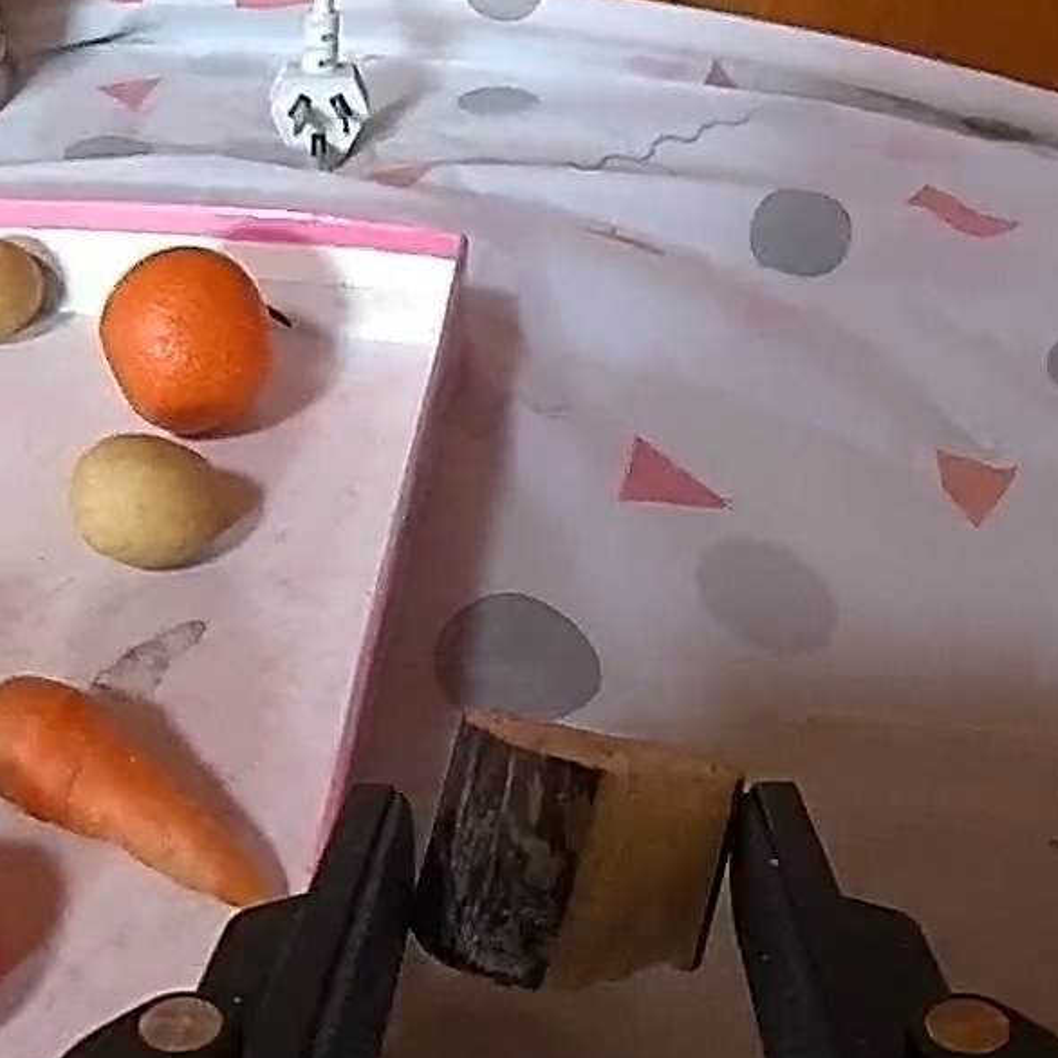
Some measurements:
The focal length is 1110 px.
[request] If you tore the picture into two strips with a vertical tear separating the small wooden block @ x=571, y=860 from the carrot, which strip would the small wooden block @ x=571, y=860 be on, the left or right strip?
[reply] right
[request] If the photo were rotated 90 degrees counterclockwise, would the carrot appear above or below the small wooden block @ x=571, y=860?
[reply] below
